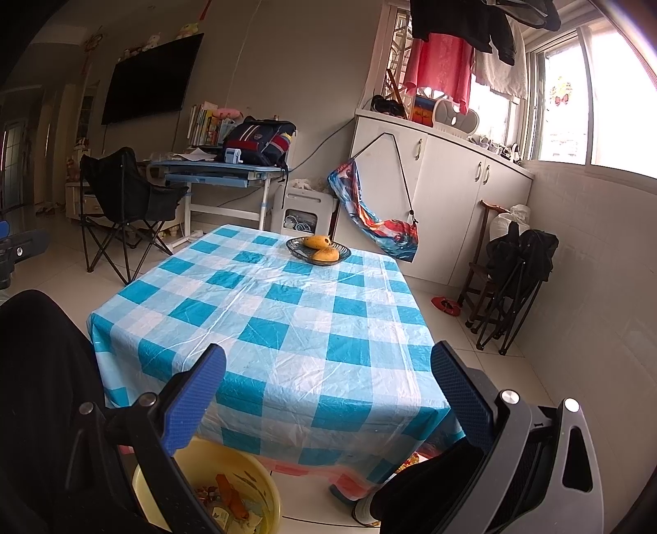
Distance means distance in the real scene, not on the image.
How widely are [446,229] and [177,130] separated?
2.041 m

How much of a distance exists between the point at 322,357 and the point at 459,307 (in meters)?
1.376

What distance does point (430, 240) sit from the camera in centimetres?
139.4

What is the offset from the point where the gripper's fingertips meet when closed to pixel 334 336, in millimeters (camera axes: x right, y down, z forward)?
(7, 43, 195)

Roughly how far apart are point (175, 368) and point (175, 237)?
1.616 meters

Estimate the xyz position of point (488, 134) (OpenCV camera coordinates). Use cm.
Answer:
(117.2, -103.1, 136.1)

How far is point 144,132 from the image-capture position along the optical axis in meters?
1.446

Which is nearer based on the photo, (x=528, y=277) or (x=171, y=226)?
(x=528, y=277)

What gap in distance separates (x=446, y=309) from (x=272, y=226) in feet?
3.692

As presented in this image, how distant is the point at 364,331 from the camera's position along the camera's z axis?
345 millimetres

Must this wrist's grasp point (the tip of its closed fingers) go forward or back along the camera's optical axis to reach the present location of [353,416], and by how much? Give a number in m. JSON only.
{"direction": "forward", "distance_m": 0.100}

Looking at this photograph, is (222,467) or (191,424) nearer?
(191,424)

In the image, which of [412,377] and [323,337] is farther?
[323,337]

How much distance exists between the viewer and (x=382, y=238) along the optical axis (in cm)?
134.2

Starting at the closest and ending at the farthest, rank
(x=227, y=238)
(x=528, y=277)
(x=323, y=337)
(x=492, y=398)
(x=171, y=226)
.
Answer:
(x=492, y=398) < (x=323, y=337) < (x=227, y=238) < (x=528, y=277) < (x=171, y=226)

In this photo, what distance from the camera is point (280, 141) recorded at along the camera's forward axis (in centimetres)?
114.7

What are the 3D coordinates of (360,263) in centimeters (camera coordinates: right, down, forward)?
(7.4, -2.9, 58.6)

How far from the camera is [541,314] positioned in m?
0.980

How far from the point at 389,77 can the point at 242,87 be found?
3.381 feet

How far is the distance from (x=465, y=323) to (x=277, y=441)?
1.324m

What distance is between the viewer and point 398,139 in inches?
46.41

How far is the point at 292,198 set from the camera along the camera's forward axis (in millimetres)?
1367

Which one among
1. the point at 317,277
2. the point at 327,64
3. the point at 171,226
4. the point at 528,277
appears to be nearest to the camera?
the point at 317,277

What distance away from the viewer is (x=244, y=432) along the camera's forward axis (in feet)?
0.839

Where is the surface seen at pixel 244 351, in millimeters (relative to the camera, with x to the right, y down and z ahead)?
(-95, 85, 264)

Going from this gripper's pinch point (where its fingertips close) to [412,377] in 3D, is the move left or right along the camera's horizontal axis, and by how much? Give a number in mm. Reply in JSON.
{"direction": "right", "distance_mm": 96}

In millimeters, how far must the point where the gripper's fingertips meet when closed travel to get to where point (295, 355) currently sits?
162
